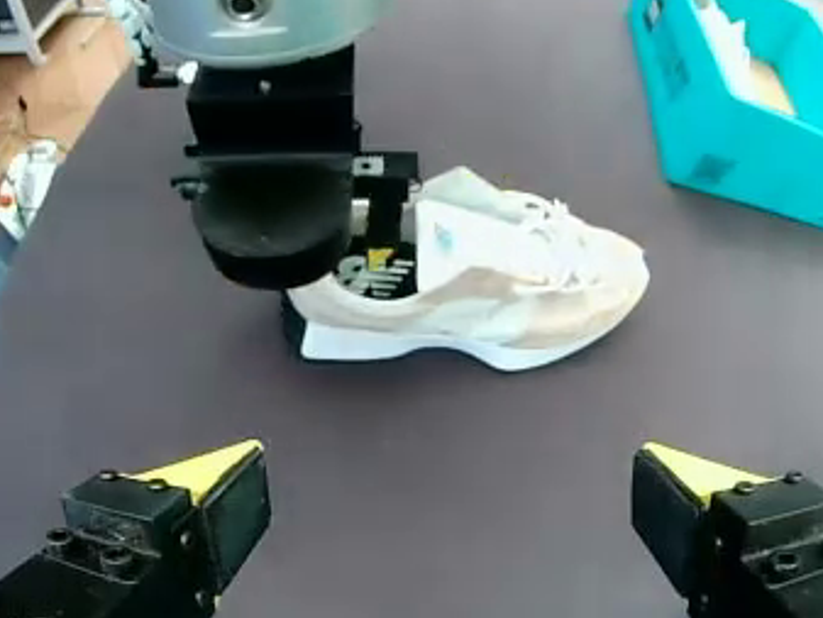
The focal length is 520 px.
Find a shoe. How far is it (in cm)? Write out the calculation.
Position in the image: (518, 282)
Opposite edges: (463, 350), (472, 172)
Apparent span = sqrt((472 - 463)**2 + (350 - 172)**2) = 178 px
Physical span ~ 12.7 cm
Depth = focal length * physical span / apparent span = 520 * 12.7 / 178 = 37.1 cm
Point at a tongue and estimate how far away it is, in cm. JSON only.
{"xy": [457, 240], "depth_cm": 33.7}
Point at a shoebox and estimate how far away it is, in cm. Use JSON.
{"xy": [812, 159], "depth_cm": 46.1}
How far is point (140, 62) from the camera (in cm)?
18.3
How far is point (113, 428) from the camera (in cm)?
31.5
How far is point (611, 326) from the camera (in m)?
0.39
